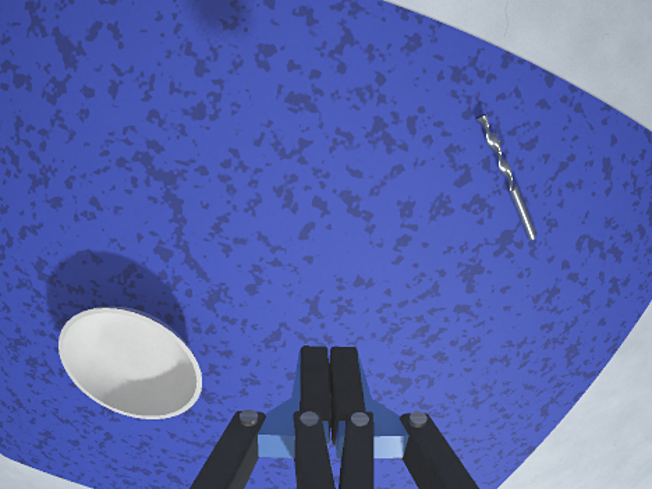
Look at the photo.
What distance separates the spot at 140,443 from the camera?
about 11.4 inches
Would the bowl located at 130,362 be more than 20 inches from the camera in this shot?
no
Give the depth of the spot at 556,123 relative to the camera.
about 7.5 inches
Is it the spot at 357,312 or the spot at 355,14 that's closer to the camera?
the spot at 355,14
